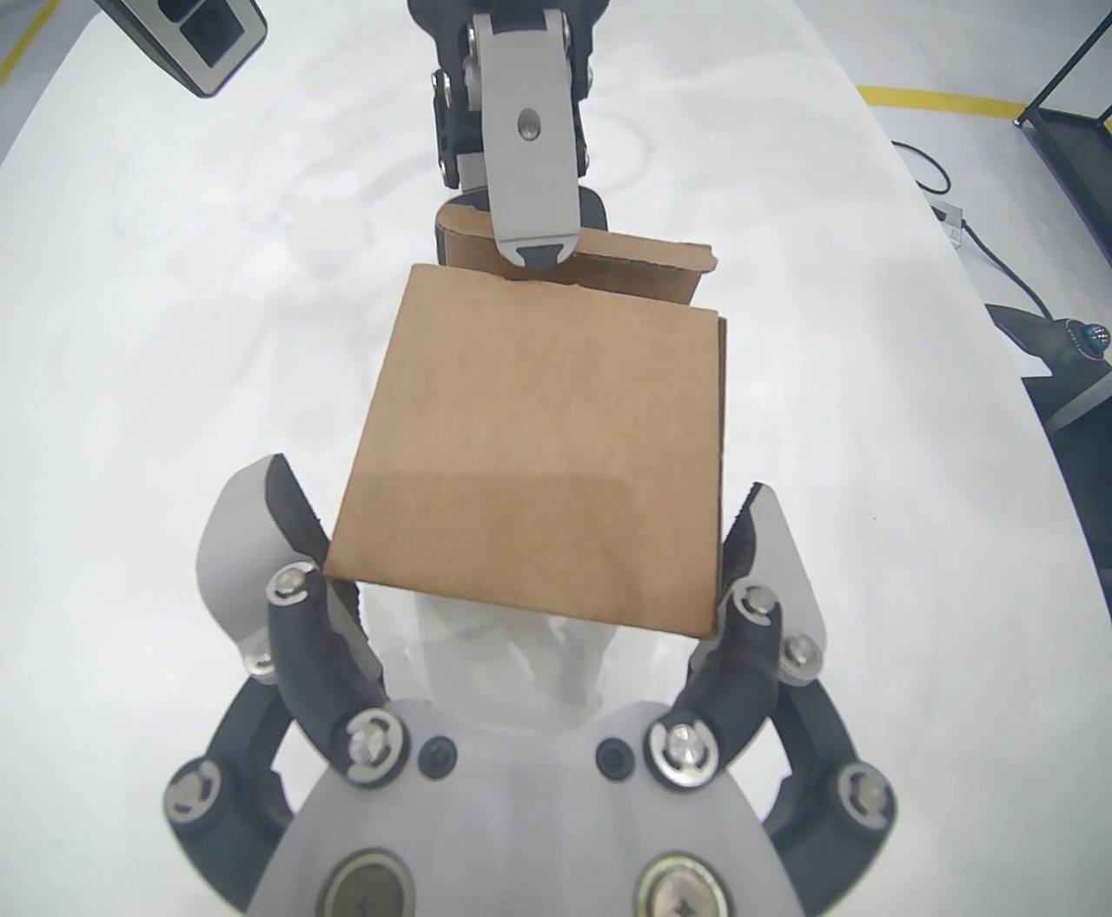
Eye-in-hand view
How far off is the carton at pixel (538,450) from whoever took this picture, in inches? ~3.7 inches.
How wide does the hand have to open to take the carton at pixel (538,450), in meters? ~0.082 meters.
